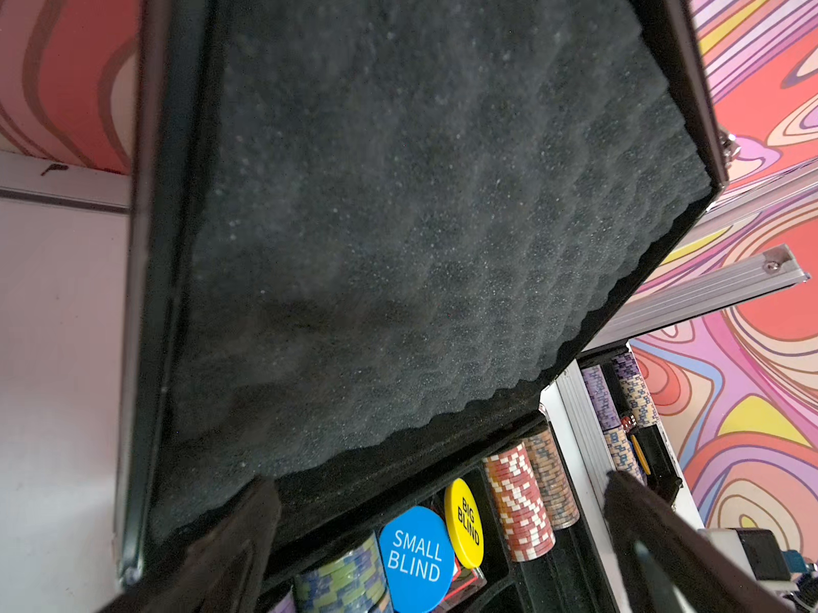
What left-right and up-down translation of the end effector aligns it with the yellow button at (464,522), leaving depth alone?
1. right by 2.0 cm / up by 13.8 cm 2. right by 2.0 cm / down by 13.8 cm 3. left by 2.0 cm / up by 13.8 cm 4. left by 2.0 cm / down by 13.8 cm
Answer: 2.
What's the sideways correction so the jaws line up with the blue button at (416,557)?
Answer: left by 1.1 cm
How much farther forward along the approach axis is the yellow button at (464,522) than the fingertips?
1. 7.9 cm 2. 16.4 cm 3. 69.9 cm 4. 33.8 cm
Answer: 1.
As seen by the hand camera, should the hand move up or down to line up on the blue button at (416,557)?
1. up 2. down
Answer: 2.
